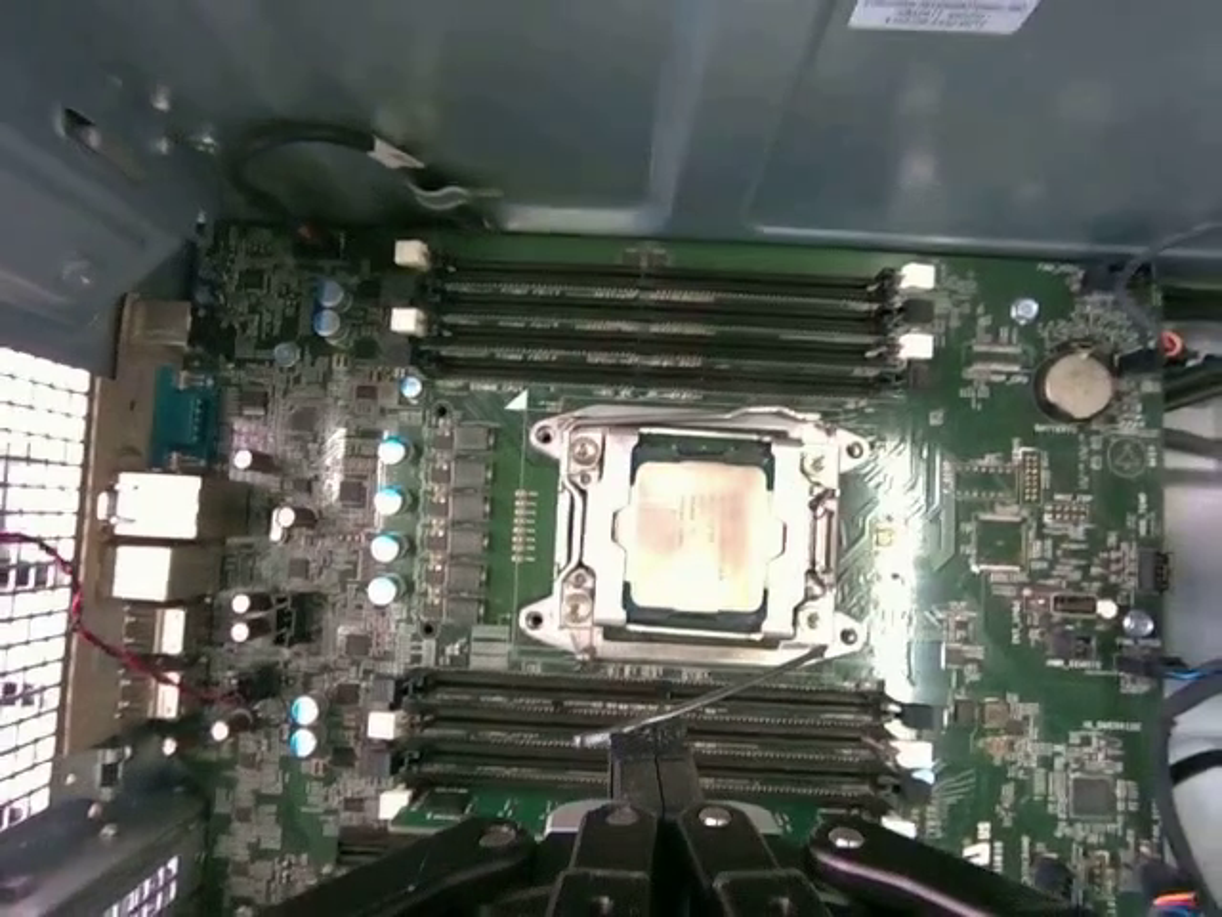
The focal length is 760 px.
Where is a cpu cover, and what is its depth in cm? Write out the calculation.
Position in the image: (589, 543)
Endpoints: (561, 531), (838, 539)
Apparent size = √((838 − 561)² + (539 − 531)²) = 277 px
Actual size ≈ 8.2 cm
Distance = focal length × actual size ÷ apparent size = 760 × 8.2 ÷ 277 = 22.5 cm
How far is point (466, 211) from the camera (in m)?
0.226
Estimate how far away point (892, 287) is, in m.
0.222
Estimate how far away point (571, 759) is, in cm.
22.0
